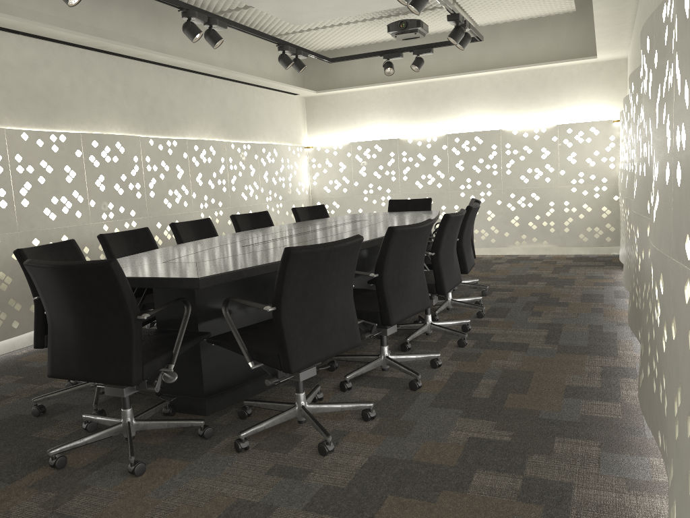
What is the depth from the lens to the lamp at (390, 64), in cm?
540.8
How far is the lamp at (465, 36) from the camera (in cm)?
446.6
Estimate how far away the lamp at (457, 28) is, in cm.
426.3
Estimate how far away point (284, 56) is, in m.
4.802
